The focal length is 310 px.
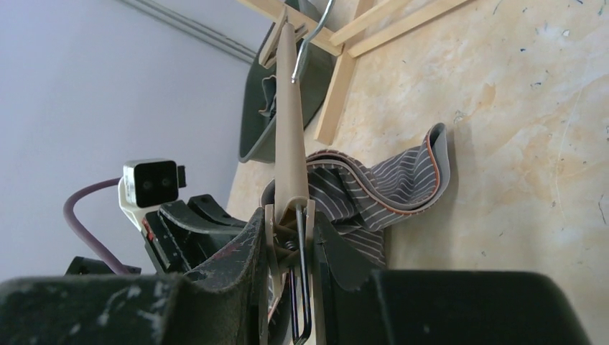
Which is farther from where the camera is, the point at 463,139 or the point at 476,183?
the point at 463,139

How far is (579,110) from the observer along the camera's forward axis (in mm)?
181

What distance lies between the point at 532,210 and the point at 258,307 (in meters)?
0.178

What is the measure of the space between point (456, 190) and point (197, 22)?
872 millimetres

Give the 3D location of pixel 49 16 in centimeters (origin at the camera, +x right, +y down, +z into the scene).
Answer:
(-59.2, -36.6, 71.0)

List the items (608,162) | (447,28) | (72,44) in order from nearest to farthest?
(608,162)
(447,28)
(72,44)

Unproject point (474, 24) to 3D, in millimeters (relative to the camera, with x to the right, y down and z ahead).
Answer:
(149, -132, 270)

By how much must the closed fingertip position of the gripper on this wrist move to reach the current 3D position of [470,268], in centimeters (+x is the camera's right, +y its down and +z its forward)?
(11.6, 4.3, 5.9)

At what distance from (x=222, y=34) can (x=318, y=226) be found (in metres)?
0.918

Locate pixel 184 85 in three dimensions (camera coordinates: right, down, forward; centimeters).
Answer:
(-32.9, -24.2, 84.2)

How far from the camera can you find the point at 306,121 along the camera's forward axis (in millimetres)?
504

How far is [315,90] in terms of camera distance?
0.465m

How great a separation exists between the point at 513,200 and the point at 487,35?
145mm

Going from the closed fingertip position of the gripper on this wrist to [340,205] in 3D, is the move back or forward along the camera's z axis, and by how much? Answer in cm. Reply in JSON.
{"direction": "forward", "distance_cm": 6.1}

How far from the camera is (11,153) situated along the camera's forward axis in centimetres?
64.4

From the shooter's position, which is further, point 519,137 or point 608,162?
point 519,137

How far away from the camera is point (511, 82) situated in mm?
223

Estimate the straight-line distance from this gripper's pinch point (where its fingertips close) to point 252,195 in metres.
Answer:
0.516

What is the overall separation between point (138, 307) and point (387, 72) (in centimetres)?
37.6

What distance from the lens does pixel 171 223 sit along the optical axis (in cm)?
25.3

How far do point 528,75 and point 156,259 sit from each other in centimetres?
31.2

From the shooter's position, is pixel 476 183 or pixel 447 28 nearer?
pixel 476 183

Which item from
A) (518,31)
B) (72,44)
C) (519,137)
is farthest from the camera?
(72,44)

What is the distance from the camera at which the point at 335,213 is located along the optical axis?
208 mm

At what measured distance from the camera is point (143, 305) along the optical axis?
1.27 inches

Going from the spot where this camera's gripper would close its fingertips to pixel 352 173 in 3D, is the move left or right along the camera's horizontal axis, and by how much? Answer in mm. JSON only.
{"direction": "right", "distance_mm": 35}

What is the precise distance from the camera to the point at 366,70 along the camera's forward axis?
40.7cm
